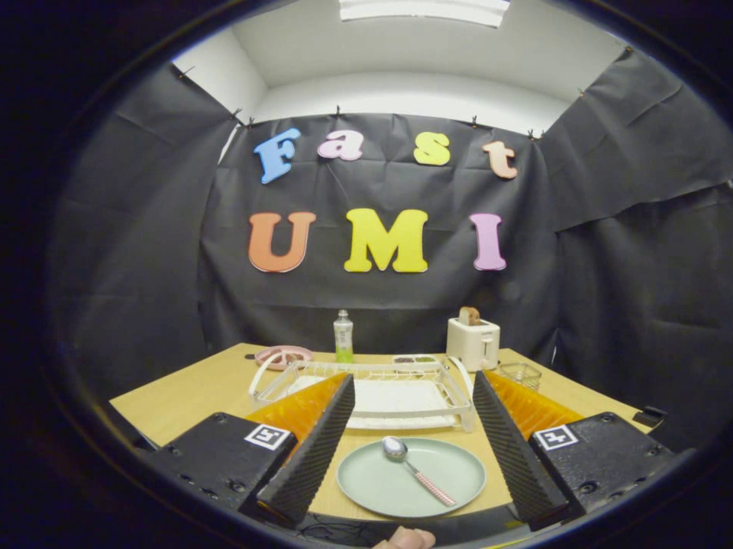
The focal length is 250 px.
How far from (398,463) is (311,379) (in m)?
0.383

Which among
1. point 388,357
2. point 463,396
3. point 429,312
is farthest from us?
point 429,312

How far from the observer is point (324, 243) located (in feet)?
3.406

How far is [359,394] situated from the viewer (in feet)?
1.657

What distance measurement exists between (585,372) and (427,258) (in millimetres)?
955

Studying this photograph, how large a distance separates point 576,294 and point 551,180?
0.721 metres

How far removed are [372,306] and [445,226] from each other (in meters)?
0.508

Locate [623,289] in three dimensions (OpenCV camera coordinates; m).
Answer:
(0.912, 0.054, 0.514)

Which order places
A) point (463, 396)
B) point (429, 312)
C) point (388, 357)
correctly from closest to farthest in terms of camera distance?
point (463, 396)
point (388, 357)
point (429, 312)

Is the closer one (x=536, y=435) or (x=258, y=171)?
(x=536, y=435)

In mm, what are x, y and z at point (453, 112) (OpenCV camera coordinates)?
(425, -1090, 1051)

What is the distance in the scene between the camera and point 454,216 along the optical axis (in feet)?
3.359

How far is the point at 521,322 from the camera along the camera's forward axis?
967mm

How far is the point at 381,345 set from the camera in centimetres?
99.0

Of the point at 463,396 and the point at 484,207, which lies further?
the point at 484,207

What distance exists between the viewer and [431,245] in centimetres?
101.9

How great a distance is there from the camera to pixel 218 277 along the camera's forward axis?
1007 millimetres

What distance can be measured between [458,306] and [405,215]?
50.7 centimetres

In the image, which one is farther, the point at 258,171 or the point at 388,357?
the point at 258,171

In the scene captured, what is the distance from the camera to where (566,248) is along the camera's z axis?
2.938ft

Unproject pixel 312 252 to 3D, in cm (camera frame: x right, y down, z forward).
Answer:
(-23.3, -11.0, 103.7)

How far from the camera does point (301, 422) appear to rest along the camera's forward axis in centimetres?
8.5

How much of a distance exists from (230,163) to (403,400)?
1.489 m
